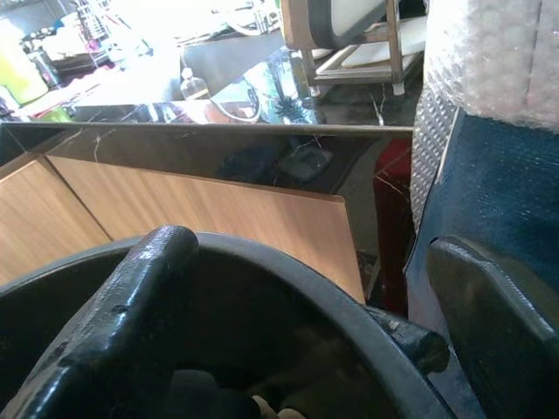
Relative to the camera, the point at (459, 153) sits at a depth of 0.23m.
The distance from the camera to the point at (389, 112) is 0.35m.
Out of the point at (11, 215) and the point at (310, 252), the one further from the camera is the point at (11, 215).
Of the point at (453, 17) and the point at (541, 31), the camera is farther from the point at (453, 17).
